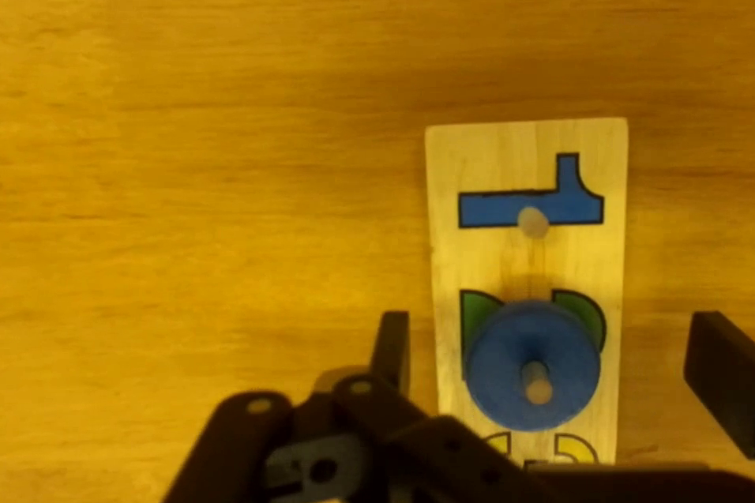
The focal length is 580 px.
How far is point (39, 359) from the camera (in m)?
0.184
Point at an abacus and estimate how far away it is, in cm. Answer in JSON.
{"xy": [488, 258], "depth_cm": 16.8}
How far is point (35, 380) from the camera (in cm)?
18.6
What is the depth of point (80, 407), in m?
0.188
